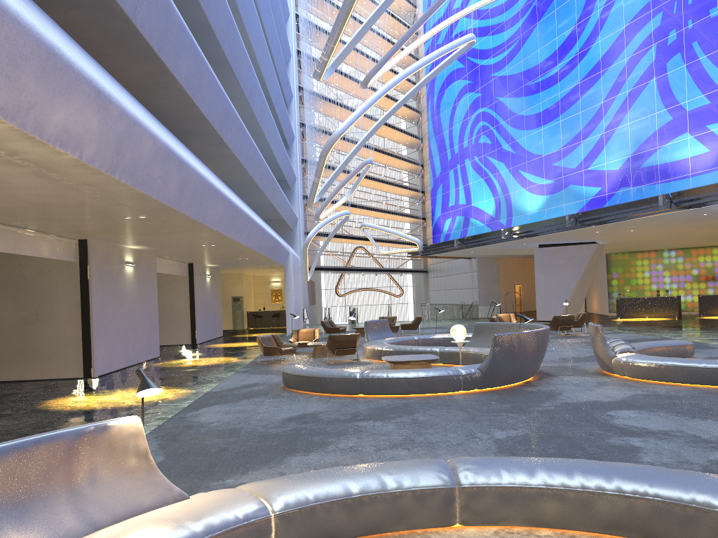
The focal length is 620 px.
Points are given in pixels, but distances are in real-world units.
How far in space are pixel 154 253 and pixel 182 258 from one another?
2.74 meters

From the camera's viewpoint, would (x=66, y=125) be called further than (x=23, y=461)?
Yes

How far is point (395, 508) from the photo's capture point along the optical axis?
441cm

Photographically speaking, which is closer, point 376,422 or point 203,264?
point 376,422

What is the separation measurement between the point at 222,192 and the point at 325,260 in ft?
105

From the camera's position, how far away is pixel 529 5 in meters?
30.3

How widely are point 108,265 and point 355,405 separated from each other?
9646 mm

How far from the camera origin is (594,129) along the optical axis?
26230 mm

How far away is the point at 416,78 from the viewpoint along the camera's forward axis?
60.1m

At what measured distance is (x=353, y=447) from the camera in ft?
23.4

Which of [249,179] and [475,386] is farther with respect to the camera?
[249,179]

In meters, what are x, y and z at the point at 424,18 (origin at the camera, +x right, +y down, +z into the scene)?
(2.20, -9.14, 20.89)

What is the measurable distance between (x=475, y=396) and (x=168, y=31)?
805 cm

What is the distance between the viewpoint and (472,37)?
85.1ft

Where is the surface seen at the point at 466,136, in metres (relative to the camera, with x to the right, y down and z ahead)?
(6.35, -9.09, 36.64)

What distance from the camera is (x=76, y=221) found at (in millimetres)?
12301

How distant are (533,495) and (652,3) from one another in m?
24.2

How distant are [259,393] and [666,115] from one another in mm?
18933

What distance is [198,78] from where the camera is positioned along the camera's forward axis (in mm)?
12824

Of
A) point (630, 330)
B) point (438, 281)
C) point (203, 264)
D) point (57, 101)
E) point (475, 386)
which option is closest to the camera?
point (57, 101)

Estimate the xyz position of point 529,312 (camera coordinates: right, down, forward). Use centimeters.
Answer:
(1297, 167, 4742)

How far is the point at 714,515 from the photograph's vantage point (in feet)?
12.5

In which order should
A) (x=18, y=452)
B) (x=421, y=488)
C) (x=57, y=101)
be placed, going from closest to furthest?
(x=18, y=452) → (x=421, y=488) → (x=57, y=101)
